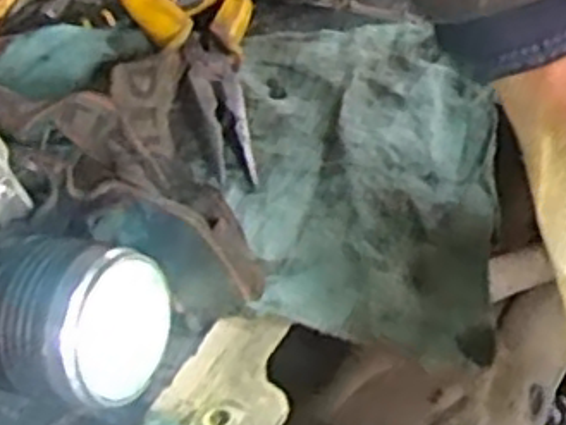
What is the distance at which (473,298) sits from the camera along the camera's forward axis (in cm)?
33.4

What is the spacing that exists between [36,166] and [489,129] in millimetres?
166

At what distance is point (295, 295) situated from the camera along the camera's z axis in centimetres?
30.6

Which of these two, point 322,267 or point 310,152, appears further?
point 310,152

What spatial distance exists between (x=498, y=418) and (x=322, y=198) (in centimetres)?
10.7

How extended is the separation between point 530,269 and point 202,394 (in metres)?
0.161

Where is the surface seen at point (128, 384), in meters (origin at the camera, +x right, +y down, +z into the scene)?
(-0.041, 0.046, 0.260)

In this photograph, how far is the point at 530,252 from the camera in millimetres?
386

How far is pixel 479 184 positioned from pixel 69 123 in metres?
0.147

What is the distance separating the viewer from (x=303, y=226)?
323mm

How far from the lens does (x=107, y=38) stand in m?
0.380

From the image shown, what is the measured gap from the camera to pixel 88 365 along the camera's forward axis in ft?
0.814

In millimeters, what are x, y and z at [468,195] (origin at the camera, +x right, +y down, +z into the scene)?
(67, -6, 349)

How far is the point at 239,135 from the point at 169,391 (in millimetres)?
104

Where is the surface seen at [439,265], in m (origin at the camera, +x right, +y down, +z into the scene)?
(0.055, 0.018, 0.341)

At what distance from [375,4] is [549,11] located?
0.637 feet

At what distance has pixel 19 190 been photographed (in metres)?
0.292

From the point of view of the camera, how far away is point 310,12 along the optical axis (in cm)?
41.4

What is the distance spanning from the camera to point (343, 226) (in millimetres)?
324
